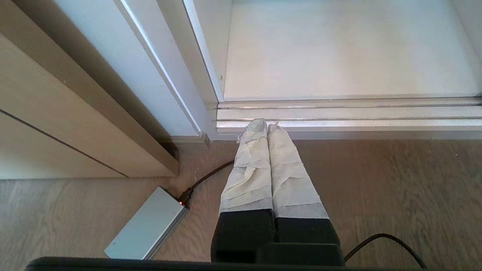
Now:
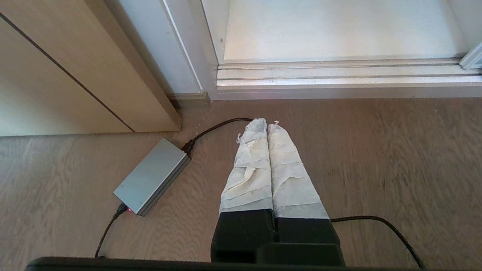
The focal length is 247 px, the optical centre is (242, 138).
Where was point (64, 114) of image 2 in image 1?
[50, 165]
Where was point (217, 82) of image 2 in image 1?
[217, 124]
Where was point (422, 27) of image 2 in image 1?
[438, 62]
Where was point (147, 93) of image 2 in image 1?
[139, 150]
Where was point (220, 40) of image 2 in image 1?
[220, 77]
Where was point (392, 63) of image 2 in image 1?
[407, 103]
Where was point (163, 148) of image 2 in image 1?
[158, 198]
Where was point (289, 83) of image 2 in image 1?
[295, 125]
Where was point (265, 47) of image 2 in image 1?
[269, 83]
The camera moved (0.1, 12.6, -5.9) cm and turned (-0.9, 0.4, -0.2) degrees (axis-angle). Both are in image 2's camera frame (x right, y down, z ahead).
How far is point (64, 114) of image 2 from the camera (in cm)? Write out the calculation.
In image 1: (50, 165)
Lens distortion: small
Without the rotation = (50, 165) rotated by (0.9, -0.4, 0.2) degrees = (47, 161)
Parallax in y = 161 − 114 = 47 px
Pixels from centre = 161 − 138 = 23 px
Depth = (focal length × move down − pixels from centre × move ahead) ÷ parallax = (247 × 12.6 − 23 × (-5.9)) ÷ 47 = (3112.2 − (-135.7)) ÷ 47 = 3247.9 ÷ 47 = 69.1 cm
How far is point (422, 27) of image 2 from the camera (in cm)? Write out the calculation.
In image 1: (438, 62)
Lens distortion: small
Without the rotation = (438, 62) rotated by (0.9, -0.4, 0.2) degrees = (436, 59)
Parallax in y = 59 − 27 = 32 px
Pixels from centre = 59 − 138 = -79 px
Depth = (focal length × move down − pixels from centre × move ahead) ÷ parallax = (247 × 12.6 − (-79) × (-5.9)) ÷ 32 = (3112.2 − 466.1) ÷ 32 = 2646.1 ÷ 32 = 82.7 cm
